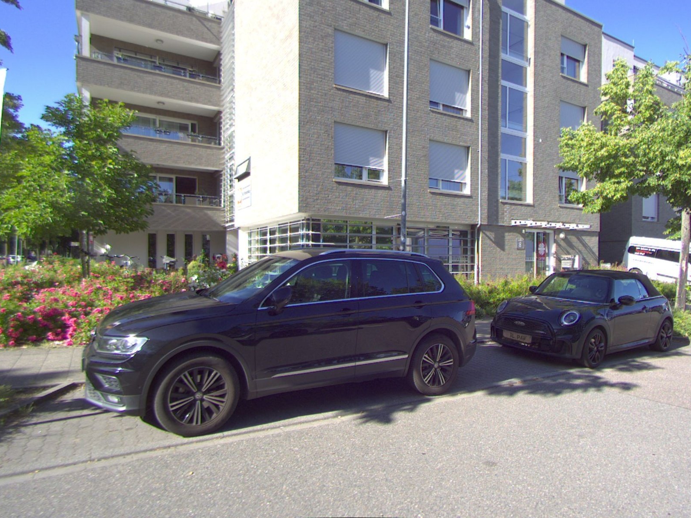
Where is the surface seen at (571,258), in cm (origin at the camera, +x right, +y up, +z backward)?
(1002, 0, -1854)

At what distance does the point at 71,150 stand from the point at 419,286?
30.0ft

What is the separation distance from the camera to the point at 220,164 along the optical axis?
20.8m

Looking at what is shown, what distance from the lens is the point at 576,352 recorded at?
6325 millimetres

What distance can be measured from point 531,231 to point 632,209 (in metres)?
12.5

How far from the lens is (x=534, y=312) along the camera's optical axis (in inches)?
264

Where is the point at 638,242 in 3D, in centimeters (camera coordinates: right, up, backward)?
(1581, 86, -2246)

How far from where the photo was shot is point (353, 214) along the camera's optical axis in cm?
1444

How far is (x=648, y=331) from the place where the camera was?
7679 millimetres

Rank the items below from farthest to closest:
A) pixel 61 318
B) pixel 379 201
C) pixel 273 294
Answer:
pixel 379 201, pixel 61 318, pixel 273 294

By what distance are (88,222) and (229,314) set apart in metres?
7.39

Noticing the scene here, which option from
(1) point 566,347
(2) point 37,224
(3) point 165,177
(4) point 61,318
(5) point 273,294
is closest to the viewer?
(5) point 273,294

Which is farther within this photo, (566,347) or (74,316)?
(74,316)

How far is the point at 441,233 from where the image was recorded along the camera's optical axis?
16.8m

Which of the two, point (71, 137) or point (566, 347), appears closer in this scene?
point (566, 347)

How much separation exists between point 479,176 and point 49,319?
48.0 ft

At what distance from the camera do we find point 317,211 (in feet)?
44.2

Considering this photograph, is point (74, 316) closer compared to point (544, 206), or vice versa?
point (74, 316)

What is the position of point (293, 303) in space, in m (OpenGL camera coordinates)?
(-0.48, -0.40, -3.98)

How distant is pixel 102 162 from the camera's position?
10.4m

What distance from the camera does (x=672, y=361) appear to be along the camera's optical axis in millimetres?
6788

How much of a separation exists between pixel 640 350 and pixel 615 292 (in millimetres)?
1101

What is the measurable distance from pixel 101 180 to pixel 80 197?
109 centimetres
